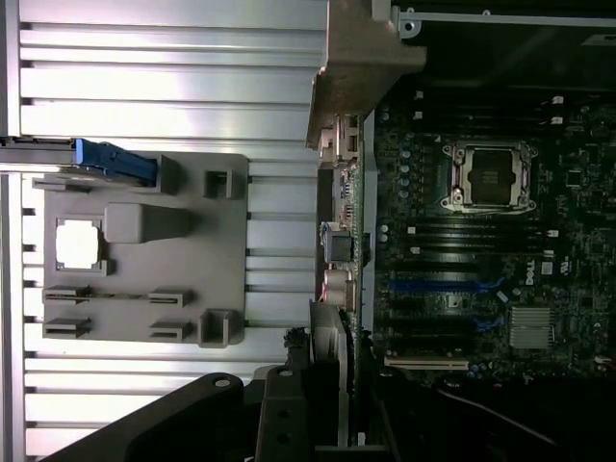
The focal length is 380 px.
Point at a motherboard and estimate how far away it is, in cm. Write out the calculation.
Pixel: (497, 207)
Edge pixels: (494, 379), (495, 91)
Size in pixels = √((495 - 494)² + (379 - 91)²) = 288 px
Actual size ≈ 30.6 cm
Depth = focal length × actual size / size in pixels = 380 × 30.6 / 288 = 40.4 cm
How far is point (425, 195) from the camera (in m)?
0.396
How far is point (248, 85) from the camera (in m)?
0.407
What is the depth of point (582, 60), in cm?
32.1
